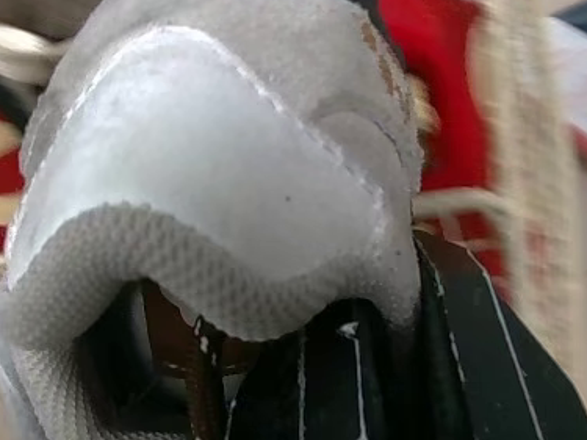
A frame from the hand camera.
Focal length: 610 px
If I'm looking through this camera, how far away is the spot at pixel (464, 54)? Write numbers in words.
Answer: one hundred twenty-six millimetres
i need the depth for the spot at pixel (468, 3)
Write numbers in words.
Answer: one hundred thirty-one millimetres
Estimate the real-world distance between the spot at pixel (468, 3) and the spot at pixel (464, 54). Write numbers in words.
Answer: fourteen millimetres
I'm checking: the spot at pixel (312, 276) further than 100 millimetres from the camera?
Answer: no
